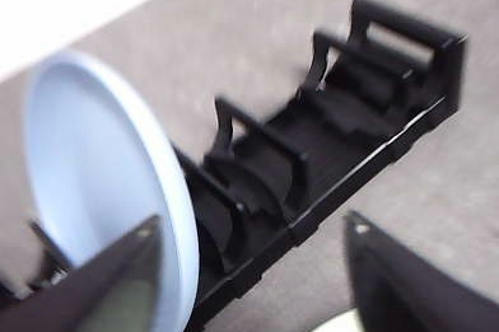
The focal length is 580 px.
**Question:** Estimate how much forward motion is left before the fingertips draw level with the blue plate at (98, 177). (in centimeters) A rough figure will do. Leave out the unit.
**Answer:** 25

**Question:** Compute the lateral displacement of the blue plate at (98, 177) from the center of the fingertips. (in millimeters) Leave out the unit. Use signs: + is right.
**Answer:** -109

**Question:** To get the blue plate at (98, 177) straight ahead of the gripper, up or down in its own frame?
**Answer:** down

